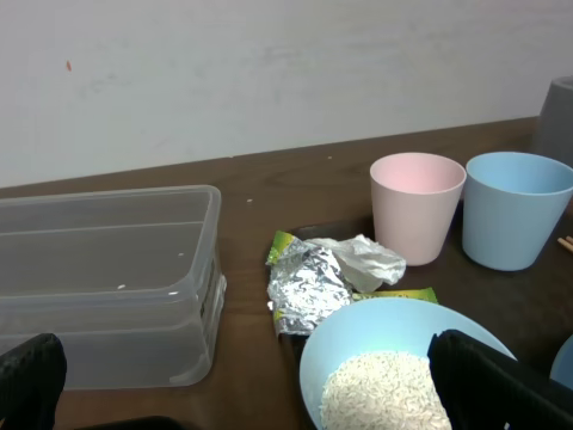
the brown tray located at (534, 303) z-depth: 301 millimeters.
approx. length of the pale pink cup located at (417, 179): 100 millimeters.
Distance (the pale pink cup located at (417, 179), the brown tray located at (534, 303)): 135 millimeters.
